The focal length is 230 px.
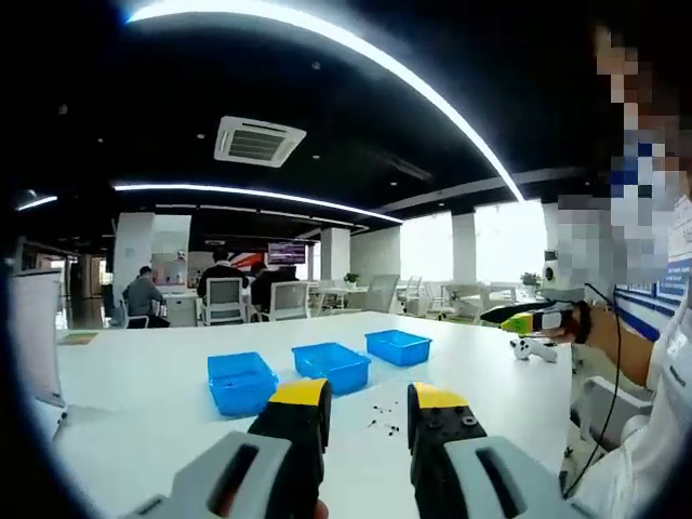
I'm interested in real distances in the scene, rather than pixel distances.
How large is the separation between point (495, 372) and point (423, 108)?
8.358 feet

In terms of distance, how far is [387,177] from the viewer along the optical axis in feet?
12.03

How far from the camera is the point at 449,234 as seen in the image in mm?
4755

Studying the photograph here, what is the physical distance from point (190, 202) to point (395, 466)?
17.807ft

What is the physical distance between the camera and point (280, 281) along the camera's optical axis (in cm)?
237.9

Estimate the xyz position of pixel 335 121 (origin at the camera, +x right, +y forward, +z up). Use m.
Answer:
(-0.300, 2.103, 1.805)

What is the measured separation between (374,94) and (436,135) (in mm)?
1076

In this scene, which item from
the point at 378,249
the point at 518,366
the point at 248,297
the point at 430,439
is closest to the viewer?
the point at 430,439

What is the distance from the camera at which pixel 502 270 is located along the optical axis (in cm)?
409.8

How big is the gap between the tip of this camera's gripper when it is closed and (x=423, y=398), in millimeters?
48

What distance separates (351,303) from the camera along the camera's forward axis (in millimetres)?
4402

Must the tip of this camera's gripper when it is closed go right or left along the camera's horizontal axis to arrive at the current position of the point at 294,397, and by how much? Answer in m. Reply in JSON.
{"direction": "left", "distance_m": 0.027}

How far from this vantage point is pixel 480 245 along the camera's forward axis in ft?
14.56

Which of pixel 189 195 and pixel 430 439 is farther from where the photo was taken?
pixel 189 195

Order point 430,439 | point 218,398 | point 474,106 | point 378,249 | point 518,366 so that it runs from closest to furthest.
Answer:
point 430,439 < point 218,398 < point 518,366 < point 474,106 < point 378,249

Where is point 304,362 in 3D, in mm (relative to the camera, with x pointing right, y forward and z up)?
(-121, 448, -170)

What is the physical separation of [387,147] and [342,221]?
2.84 metres

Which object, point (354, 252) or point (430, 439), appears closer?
point (430, 439)

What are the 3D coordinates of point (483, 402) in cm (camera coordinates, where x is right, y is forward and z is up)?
(22.0, 32.8, -21.9)

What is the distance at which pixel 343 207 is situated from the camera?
15.577 ft

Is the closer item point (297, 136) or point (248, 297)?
point (297, 136)

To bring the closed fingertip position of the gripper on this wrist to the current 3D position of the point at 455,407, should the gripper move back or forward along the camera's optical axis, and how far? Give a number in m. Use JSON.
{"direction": "back", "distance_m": 0.048}

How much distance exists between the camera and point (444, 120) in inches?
80.57

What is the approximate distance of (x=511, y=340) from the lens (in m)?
0.65

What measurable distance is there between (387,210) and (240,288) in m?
3.70

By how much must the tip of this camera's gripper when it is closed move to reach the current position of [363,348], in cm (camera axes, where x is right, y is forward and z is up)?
(0.8, 58.7, -16.4)

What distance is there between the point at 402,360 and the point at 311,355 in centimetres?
22.6
